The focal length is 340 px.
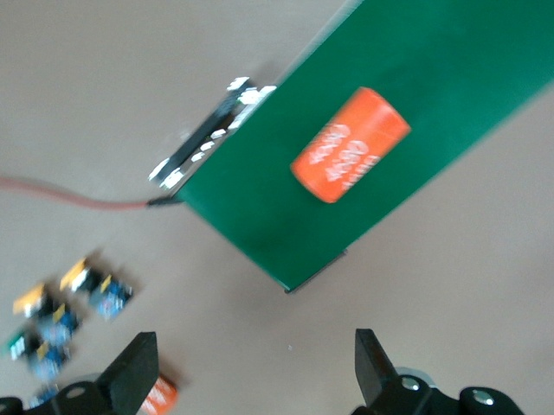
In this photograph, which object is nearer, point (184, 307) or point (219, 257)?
point (219, 257)

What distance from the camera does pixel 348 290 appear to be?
42.0 centimetres

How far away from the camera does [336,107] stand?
26.5cm

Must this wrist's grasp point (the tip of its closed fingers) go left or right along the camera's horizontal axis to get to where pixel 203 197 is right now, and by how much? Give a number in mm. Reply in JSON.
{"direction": "left", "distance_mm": 60}

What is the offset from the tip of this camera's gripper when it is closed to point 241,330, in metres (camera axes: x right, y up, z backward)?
(-0.041, -0.101, -0.294)

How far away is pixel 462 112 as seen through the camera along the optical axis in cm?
25.7

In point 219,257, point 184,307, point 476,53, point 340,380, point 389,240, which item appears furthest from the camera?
point 340,380

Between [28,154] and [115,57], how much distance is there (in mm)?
158

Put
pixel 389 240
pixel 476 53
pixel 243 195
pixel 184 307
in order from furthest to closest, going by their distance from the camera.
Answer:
pixel 184 307
pixel 389 240
pixel 243 195
pixel 476 53

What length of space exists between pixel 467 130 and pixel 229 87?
0.717 ft

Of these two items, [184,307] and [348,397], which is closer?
[184,307]

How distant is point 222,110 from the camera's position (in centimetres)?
29.8

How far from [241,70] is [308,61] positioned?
0.097 meters

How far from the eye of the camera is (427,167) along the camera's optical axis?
276mm

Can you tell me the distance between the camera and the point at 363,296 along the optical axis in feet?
1.386

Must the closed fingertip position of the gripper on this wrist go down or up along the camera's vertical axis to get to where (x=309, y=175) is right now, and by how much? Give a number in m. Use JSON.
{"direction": "up", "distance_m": 0.091}

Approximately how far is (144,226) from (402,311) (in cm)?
33.9

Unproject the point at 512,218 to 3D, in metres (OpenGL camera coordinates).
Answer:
(0.257, -0.008, -0.367)

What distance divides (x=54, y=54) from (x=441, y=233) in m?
0.450

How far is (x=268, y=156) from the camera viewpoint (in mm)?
287

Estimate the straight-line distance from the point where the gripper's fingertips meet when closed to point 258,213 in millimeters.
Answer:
158

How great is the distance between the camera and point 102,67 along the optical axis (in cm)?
33.4

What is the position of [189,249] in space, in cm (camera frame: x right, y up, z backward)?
(-11.1, -4.7, -41.2)

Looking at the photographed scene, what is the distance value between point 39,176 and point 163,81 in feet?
0.633

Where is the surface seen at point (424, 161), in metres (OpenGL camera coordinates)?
(0.119, 0.041, -0.274)

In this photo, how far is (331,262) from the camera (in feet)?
1.057

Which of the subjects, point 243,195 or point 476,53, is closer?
point 476,53
